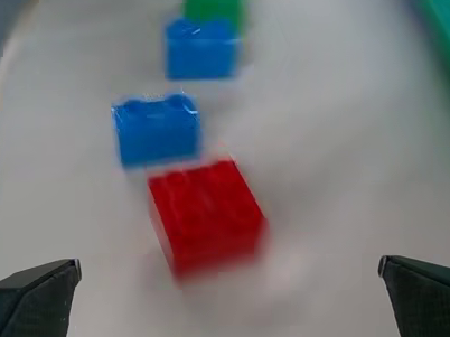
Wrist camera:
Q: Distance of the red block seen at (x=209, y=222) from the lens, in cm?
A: 14.3 cm
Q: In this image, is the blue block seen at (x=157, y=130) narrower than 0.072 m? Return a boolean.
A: True
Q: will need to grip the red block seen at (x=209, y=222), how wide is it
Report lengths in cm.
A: 3.4 cm
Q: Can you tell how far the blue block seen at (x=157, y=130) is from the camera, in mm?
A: 167 mm
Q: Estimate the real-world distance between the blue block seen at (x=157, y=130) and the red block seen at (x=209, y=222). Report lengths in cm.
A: 4.7 cm
